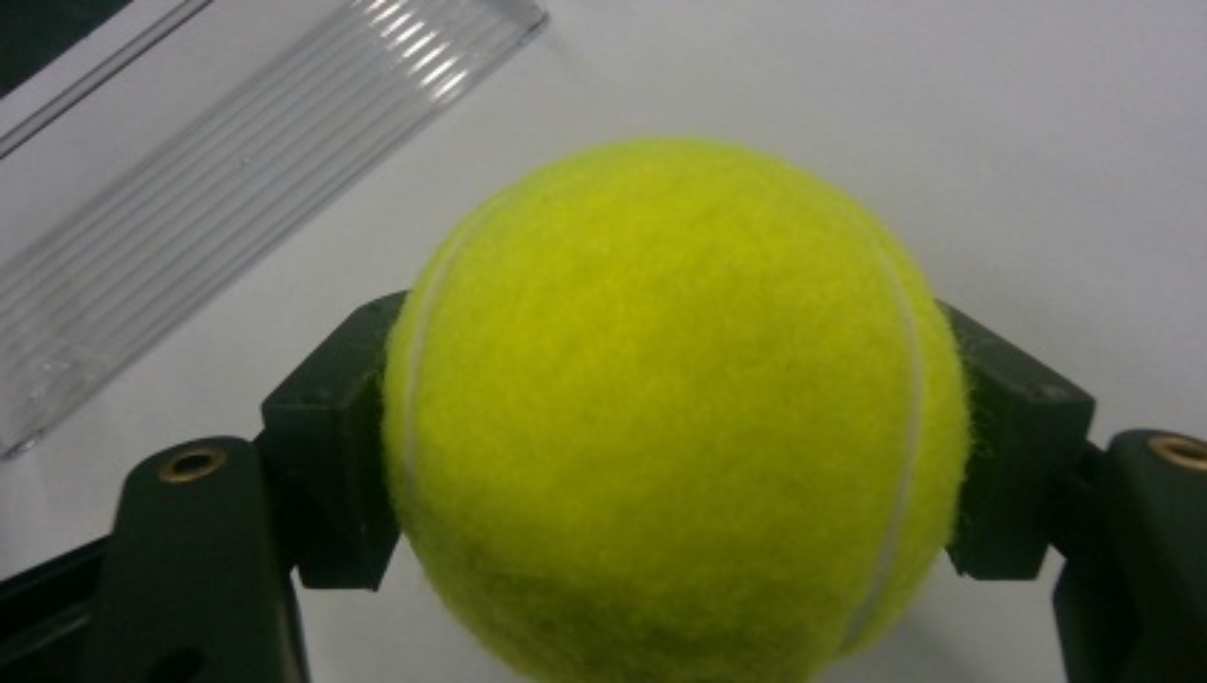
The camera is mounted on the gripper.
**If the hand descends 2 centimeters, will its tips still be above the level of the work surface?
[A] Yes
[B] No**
[A] Yes

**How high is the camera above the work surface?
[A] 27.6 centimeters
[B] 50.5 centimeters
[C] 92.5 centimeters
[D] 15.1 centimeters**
[D] 15.1 centimeters

